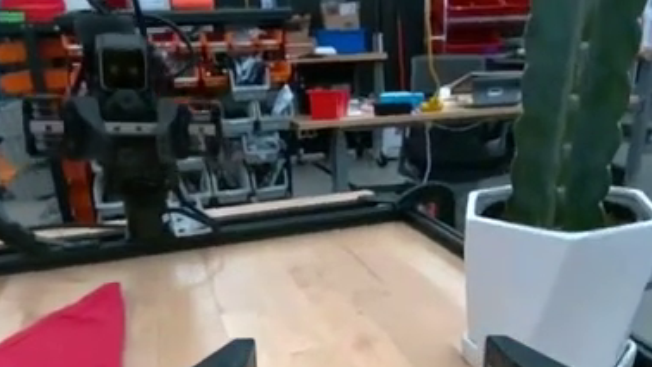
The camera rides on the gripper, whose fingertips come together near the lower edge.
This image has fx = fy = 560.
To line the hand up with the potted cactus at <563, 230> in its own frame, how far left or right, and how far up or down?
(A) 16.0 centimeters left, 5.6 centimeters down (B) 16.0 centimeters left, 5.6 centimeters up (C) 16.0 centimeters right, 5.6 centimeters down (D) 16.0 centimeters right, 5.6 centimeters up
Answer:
C
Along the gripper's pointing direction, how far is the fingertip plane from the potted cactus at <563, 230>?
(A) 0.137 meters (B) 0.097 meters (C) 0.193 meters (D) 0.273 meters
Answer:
D
